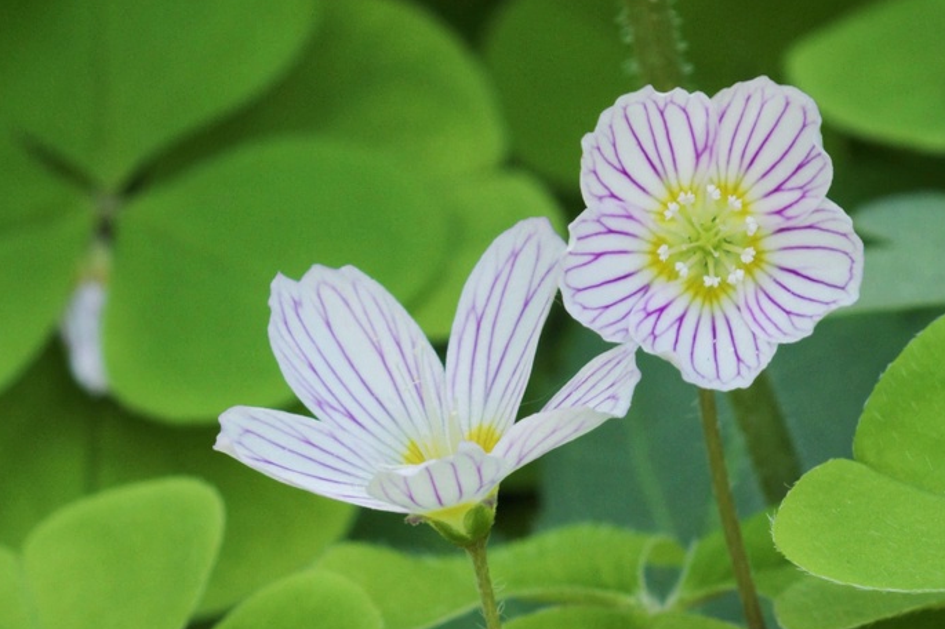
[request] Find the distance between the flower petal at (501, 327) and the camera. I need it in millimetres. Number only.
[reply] 124
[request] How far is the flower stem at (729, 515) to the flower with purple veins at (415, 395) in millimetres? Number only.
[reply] 19
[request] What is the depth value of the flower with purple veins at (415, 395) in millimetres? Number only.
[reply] 125
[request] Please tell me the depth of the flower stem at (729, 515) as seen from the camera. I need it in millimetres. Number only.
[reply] 133
